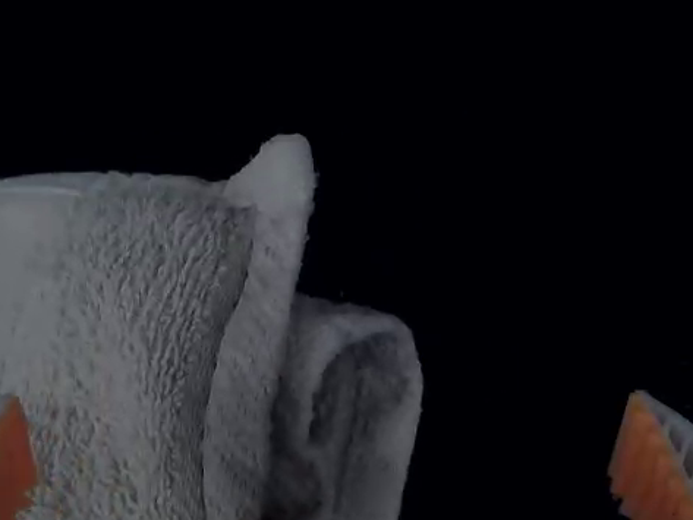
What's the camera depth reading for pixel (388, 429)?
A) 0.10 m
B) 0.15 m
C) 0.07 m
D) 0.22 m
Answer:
B
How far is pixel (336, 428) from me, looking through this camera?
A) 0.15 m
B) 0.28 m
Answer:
A
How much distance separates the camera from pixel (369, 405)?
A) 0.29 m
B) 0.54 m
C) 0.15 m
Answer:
C
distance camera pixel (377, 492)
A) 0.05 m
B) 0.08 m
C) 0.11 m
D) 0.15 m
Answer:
D
